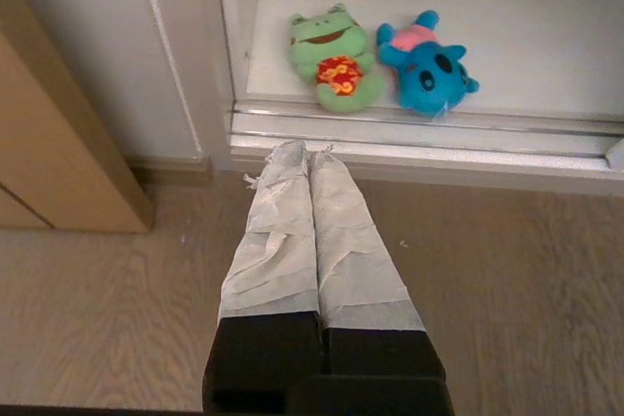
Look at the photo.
A person faces the camera. To push the green frog plush at column 333, row 61 toward the blue toy at column 437, row 83, which way should they slide it, their right or left? Left
Sorting the blue toy at column 437, row 83 and the green frog plush at column 333, row 61 by pixel x in ascending order, which comes first, the green frog plush at column 333, row 61 or the blue toy at column 437, row 83? The green frog plush
